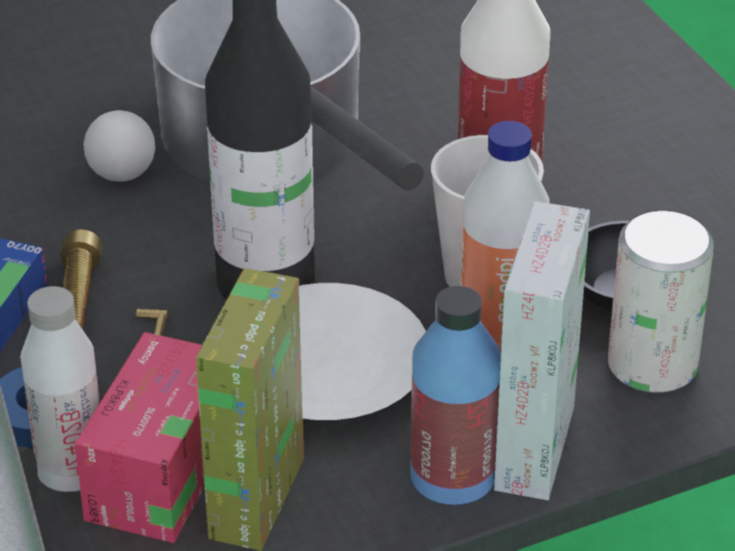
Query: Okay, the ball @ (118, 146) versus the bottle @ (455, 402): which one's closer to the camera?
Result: The bottle
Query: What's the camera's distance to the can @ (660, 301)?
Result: 1.51 meters
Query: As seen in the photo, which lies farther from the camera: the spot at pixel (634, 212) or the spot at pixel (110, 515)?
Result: The spot at pixel (634, 212)
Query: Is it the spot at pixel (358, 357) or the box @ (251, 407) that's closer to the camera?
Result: The box @ (251, 407)
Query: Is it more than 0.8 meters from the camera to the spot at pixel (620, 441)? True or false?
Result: True
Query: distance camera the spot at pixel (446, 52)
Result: 1.91 meters
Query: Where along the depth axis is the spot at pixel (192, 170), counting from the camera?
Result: 1.77 meters
